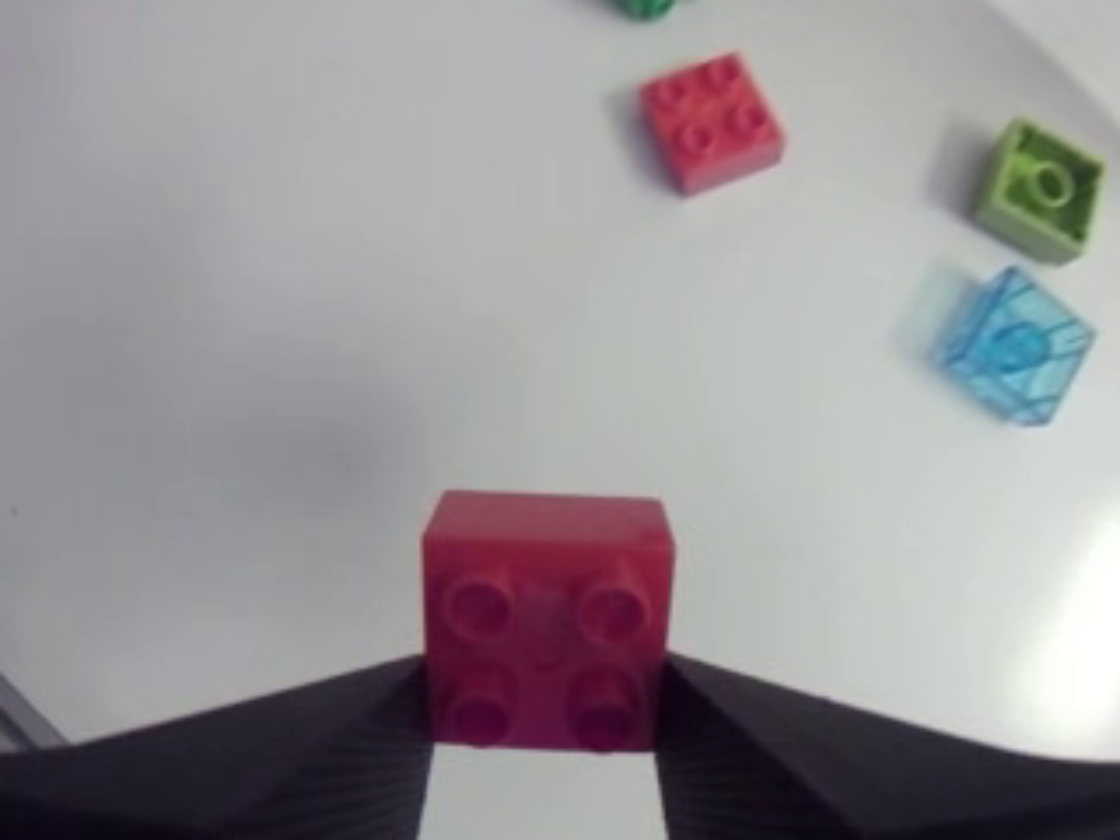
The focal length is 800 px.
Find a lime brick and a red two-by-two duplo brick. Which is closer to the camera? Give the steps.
Lime brick: at (1044, 187), depth ≈ 18.8 cm
Red two-by-two duplo brick: at (554, 589), depth ≈ 9.5 cm
Compare the depths: 9.5 < 18.8
Closer to the camera: red two-by-two duplo brick
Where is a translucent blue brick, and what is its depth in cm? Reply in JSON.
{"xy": [1009, 344], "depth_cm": 18.6}
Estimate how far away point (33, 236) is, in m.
0.265
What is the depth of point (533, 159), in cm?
23.0
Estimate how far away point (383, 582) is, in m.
0.236
